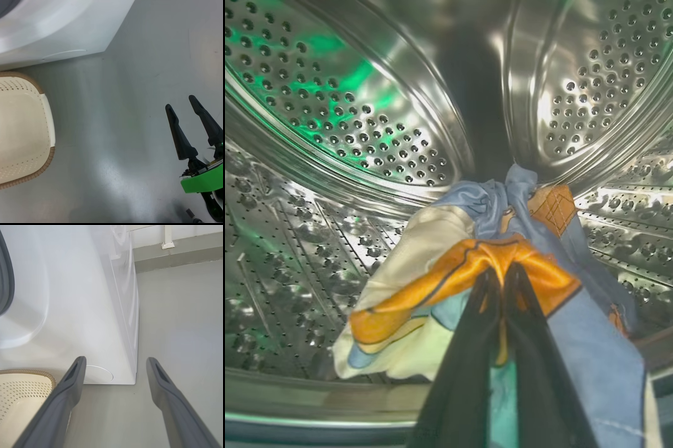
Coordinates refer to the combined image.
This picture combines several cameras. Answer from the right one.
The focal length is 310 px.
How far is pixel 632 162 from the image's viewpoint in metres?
0.283

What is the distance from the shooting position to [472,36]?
0.799ft

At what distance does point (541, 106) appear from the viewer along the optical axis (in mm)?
295

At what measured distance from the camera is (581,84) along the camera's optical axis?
0.285 metres

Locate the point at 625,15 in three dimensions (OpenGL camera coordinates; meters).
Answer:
(0.154, 0.187, -0.242)

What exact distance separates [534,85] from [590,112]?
0.228ft

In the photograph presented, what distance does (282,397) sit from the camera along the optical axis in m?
0.162

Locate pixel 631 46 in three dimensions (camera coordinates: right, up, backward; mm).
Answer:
(168, 167, -254)

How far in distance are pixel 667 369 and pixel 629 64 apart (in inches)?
10.65

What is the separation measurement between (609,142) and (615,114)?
0.095ft

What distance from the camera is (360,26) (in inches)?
9.68

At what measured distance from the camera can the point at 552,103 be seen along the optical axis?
29.5 centimetres

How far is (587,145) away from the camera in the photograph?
0.313 m

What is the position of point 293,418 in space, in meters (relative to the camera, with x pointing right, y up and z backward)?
(-0.071, -0.090, -0.155)

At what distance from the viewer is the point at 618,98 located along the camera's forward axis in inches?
11.03
